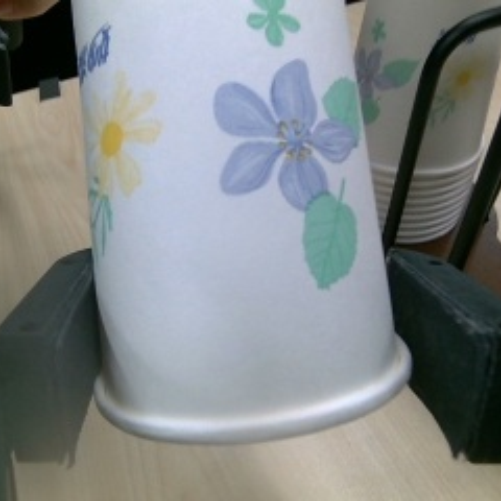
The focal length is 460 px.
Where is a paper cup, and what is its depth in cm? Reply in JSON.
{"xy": [255, 353], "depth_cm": 5.7}
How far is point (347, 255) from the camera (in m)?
0.062
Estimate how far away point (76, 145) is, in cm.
37.2
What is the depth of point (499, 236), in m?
0.249
